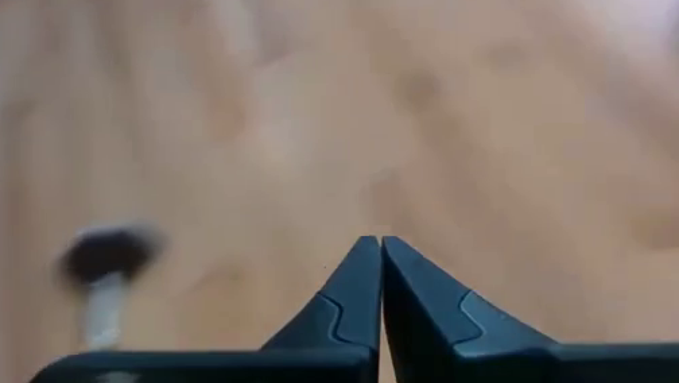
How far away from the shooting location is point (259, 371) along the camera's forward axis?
0.111 ft

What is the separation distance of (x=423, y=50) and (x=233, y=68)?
14.5 cm

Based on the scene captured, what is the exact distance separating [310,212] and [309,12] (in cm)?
17.6

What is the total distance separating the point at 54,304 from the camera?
283 millimetres

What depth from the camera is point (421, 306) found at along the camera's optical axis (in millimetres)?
71

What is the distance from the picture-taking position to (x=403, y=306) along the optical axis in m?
0.082

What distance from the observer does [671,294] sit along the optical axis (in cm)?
20.1

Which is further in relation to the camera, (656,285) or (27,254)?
(27,254)

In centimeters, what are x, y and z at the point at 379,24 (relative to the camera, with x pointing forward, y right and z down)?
(33.0, 3.0, -12.7)

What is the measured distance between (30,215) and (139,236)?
0.099 m

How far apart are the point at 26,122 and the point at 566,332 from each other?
0.418 metres

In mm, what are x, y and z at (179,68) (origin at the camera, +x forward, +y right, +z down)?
(352, -128, -99)

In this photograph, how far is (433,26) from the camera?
31.9cm

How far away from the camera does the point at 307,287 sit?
9.84 inches

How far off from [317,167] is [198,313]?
4.46 inches

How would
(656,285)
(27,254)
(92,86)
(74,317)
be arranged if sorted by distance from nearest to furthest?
(656,285), (74,317), (27,254), (92,86)

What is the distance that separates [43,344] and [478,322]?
29.9 cm

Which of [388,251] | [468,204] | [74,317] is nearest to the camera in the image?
[388,251]

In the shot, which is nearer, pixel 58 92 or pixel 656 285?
pixel 656 285

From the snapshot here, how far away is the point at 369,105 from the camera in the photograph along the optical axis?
29.8cm

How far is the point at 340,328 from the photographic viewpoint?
0.063 metres

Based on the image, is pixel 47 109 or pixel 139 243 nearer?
pixel 139 243

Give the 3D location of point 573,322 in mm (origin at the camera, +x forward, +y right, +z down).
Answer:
(207, 111, 62)
